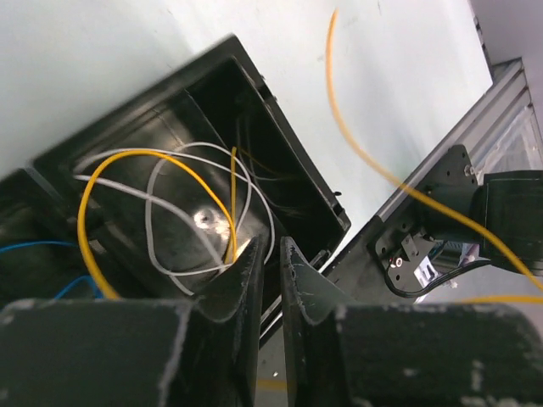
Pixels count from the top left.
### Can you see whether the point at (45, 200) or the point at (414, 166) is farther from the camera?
The point at (414, 166)

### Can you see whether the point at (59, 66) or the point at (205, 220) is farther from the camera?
The point at (205, 220)

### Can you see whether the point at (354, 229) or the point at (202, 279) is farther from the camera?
The point at (354, 229)

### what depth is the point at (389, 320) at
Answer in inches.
1.3 in

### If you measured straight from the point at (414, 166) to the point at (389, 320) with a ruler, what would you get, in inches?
15.4 in

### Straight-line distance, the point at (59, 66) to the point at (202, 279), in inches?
6.7 in

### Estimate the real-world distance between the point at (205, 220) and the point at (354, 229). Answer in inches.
6.3 in

